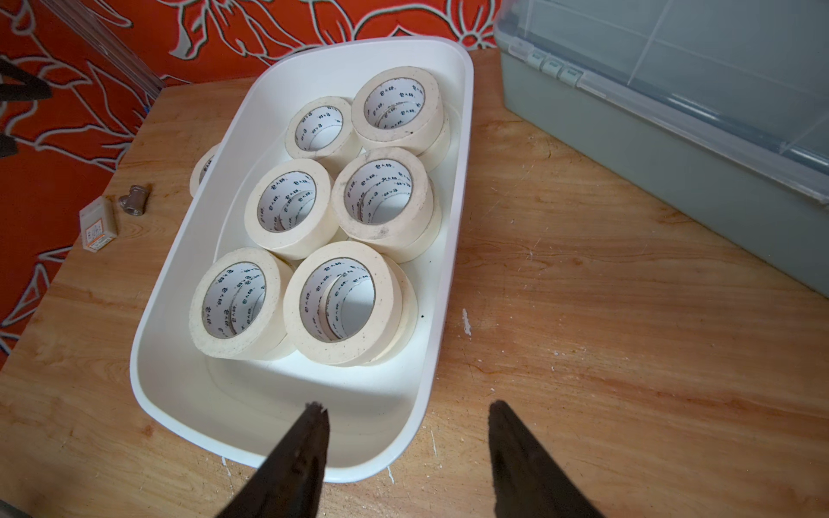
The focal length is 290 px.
<question>left or right: which way does the tape roll near column 237, row 319 go to reach the translucent lid near column 732, row 60?</question>
<answer>right</answer>
<question>On the screen, to get to the tape roll near column 237, row 319, which vertical direction does the translucent lid near column 732, row 60 need to take?</question>
<answer>down</answer>
<question>Will the fingertips stop short of the translucent lid near column 732, row 60 if the gripper is pushed forward 8 cm? (yes/no)</question>
<answer>yes</answer>
<question>To reach the tape roll near column 237, row 319, which is stationary, would the translucent lid near column 732, row 60 move closer to the camera or farther from the camera?</question>
<answer>farther</answer>
